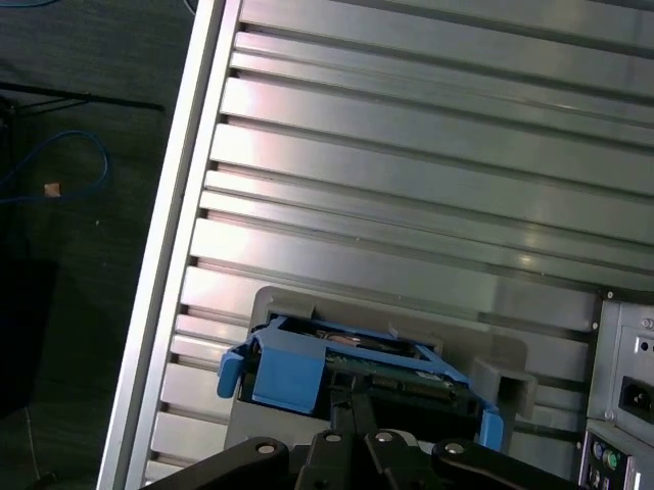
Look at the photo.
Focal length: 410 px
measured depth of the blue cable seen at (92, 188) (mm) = 1182
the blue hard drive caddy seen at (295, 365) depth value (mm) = 165
